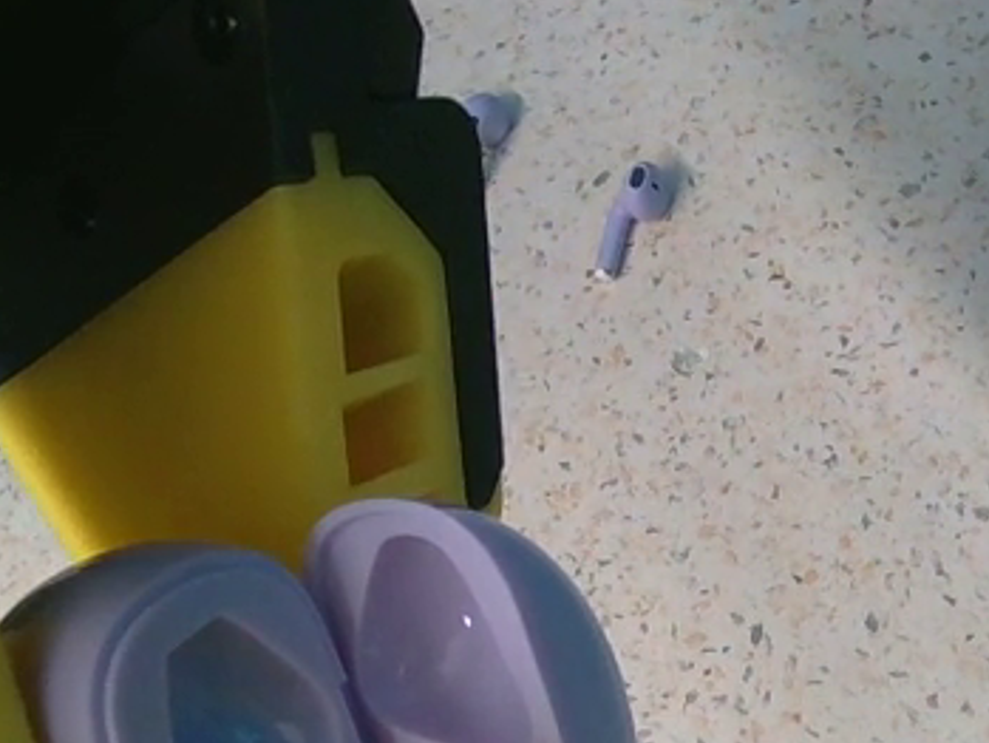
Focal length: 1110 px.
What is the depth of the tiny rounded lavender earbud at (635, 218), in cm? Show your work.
Physical size ≈ 3.2 cm
Edge pixels: (604, 280), (659, 171)
Size in pixels = √((659 - 604)² + (280 - 171)²) = 122 px
Depth = focal length × physical size / size in pixels = 1110 × 3.2 / 122 = 29.1 cm
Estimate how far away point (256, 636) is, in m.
0.09
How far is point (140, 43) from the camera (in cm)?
9.8
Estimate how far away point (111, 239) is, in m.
0.11
